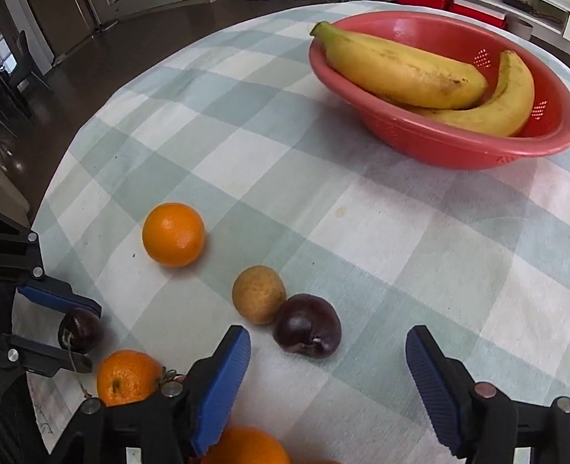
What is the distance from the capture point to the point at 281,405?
123mm

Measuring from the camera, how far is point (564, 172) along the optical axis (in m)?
0.153

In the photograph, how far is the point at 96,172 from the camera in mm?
247

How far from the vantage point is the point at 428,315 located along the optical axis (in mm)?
130

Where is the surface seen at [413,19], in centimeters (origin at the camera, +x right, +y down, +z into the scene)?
(10.6, -19.6, 20.3)

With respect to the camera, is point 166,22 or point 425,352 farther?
point 166,22

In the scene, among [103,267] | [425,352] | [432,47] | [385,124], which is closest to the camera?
[425,352]

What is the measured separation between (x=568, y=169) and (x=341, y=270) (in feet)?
0.675

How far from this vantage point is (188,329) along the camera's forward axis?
15.1cm

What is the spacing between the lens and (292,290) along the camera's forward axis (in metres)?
0.152

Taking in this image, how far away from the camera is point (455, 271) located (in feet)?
0.452

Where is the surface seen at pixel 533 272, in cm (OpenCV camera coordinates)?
(13.8, 2.1, 12.5)

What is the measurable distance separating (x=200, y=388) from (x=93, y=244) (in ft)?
0.580

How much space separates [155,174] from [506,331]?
0.845ft

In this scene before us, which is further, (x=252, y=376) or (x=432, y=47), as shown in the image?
(x=432, y=47)

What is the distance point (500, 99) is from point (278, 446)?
0.243 m

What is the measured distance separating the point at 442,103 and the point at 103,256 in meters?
0.250

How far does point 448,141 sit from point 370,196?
0.062 metres

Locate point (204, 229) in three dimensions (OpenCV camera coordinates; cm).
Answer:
(-4.6, -0.2, 16.6)

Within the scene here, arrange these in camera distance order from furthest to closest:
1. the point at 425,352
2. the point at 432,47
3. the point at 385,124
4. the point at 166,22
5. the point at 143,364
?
the point at 166,22 → the point at 432,47 → the point at 385,124 → the point at 143,364 → the point at 425,352

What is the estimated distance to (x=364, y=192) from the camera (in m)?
0.174

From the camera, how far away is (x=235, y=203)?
18.8cm

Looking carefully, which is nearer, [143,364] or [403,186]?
[143,364]
